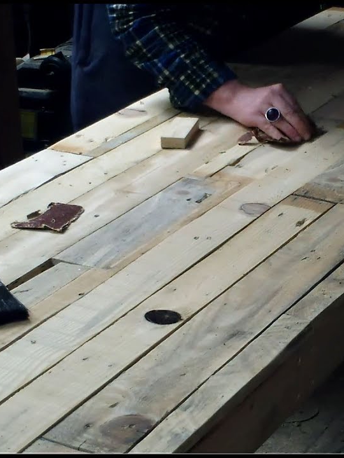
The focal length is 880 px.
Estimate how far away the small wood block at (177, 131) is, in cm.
158.3
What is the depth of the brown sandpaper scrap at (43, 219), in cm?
129.1
